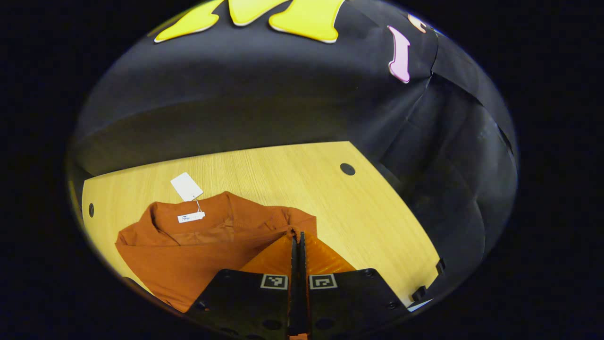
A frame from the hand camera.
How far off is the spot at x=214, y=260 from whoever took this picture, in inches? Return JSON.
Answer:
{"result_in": 6.5}
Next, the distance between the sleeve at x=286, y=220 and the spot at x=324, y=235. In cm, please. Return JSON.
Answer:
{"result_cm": 8.5}
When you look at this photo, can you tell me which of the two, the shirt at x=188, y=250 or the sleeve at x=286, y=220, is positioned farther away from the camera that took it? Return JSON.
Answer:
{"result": "sleeve"}
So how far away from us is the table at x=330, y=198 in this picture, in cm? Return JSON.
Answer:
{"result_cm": 35.6}
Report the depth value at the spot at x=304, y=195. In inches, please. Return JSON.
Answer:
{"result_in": 13.5}
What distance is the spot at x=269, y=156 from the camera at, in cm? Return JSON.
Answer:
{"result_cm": 40.2}
